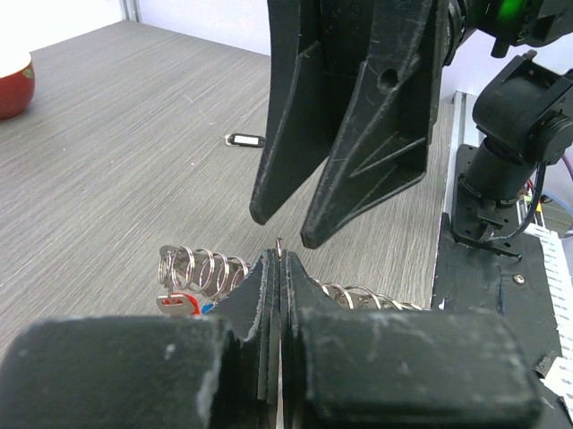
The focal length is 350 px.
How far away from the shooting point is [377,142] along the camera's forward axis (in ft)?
0.54

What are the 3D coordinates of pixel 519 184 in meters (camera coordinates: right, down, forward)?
(0.255, -0.035, 0.382)

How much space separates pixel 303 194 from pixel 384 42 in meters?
0.26

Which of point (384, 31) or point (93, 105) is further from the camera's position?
point (93, 105)

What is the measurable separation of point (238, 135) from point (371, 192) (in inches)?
12.29

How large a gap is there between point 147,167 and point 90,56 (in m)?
0.35

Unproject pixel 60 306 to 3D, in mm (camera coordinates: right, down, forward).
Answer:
(-177, 70, 271)

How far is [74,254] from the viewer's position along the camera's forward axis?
308 millimetres

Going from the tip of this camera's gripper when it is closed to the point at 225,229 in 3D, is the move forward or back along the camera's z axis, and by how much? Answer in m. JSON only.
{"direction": "forward", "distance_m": 0.198}

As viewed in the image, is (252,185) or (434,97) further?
(252,185)

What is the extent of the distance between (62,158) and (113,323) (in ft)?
1.46

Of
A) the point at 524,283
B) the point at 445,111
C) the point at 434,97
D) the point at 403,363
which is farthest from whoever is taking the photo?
the point at 445,111

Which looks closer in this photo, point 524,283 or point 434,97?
point 434,97

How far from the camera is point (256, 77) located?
611mm

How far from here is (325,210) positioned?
0.519ft

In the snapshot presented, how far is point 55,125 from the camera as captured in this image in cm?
44.5

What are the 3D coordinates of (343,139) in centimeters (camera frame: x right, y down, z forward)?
(2.5, -3.4, 15.6)

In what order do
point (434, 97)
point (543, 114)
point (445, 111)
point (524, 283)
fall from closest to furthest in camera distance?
point (434, 97)
point (543, 114)
point (524, 283)
point (445, 111)

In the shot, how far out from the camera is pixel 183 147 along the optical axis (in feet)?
1.44

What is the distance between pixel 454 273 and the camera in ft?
1.11

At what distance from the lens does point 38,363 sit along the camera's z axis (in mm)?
31

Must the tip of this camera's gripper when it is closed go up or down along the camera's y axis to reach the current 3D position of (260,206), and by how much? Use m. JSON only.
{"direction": "up", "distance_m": 0.024}

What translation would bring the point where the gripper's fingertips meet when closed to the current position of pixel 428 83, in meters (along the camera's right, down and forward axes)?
(0.066, -0.077, 0.005)

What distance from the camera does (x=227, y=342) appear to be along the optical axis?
41 mm

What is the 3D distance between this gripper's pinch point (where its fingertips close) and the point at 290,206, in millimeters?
234

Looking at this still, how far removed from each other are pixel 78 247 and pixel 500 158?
42.9 centimetres

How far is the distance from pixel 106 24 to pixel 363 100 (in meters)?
0.82
